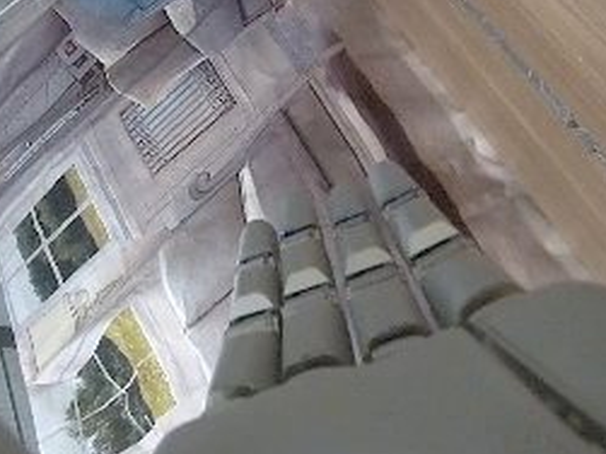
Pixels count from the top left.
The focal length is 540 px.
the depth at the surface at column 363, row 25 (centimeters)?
78.6 centimeters, roughly.
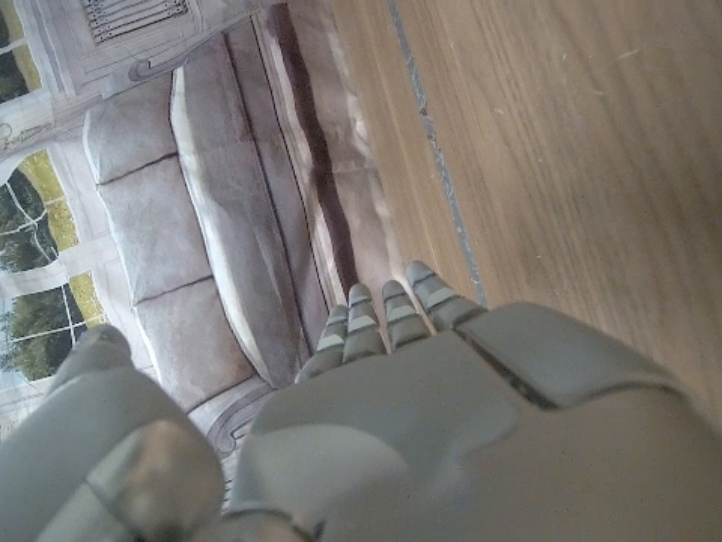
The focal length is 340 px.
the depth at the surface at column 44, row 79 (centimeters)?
57.8 centimeters, roughly.
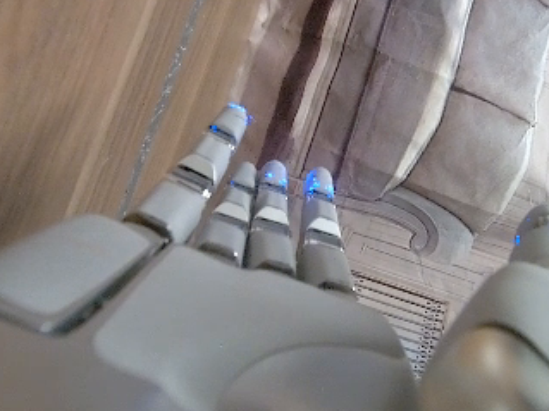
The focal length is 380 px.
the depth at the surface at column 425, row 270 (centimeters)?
60.7 centimeters, roughly.
